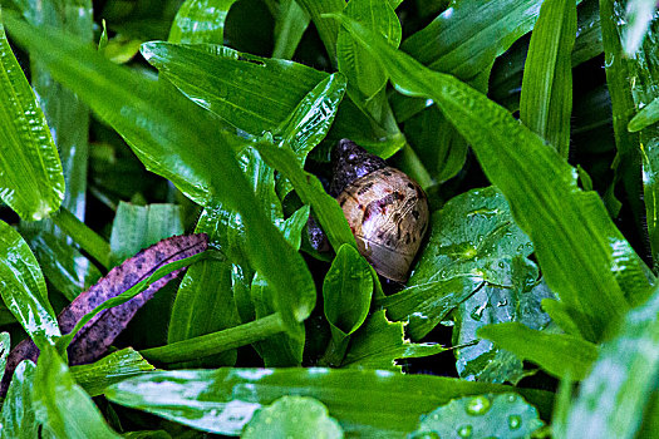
Question: What's the actual width across the snail shell in centimetres? Just the number.
Answer: 1.7

Question: What's the actual width across the plant stem @ column 216, row 341 in centimetres? Just the number.
Answer: 0.4

Question: What's the actual width across the broad green leaf @ column 534, row 193 in centimetres? Just the number.
Answer: 1.3

Question: Depth to the broad green leaf @ column 534, row 193, please. Give it in centimetres. Just the number.
Answer: 16.1

Question: Quick question, how long is the snail shell in centimetres? Just the number.
Answer: 3.2

Question: Please report the distance between the lens and the plant stem @ column 216, row 341. Give it in centimetres. Just the number.
Answer: 18.0

